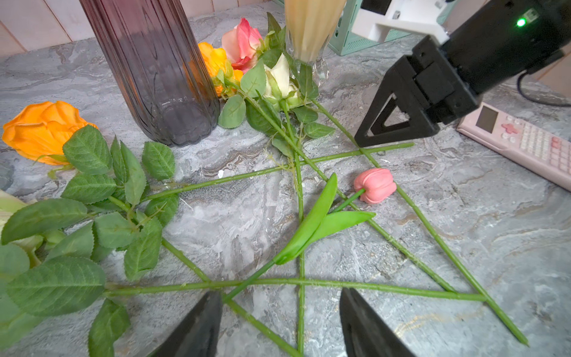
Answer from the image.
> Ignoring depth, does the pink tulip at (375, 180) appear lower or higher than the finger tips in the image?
higher
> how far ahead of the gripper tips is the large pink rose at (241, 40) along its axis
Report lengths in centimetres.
27.2cm
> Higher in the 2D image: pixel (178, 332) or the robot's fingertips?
the robot's fingertips
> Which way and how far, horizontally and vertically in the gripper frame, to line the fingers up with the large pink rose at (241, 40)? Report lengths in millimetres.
left by 55mm and up by 128mm
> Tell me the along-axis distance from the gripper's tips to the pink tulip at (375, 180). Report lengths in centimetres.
12.6cm
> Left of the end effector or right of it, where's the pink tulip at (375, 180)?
right
